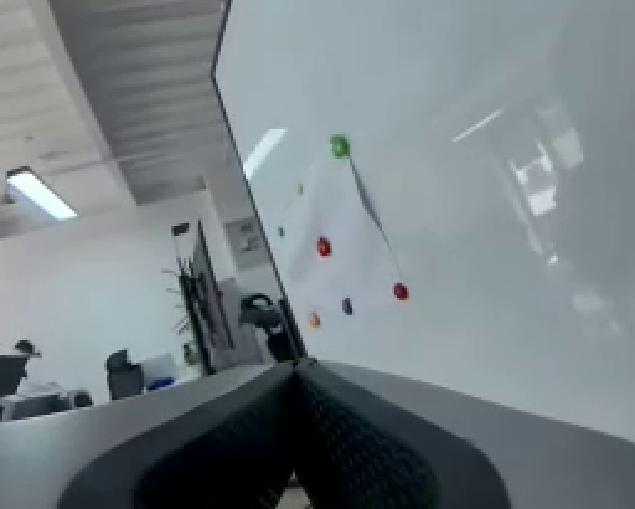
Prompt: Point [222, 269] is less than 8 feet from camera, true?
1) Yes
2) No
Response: 2)

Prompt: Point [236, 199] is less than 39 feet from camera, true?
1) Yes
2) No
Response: 1)

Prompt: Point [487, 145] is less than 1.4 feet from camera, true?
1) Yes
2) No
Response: 1)

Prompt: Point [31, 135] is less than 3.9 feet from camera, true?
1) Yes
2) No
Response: 2)

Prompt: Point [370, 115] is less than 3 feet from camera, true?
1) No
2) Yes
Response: 2)

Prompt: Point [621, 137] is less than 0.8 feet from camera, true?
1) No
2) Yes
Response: 2)

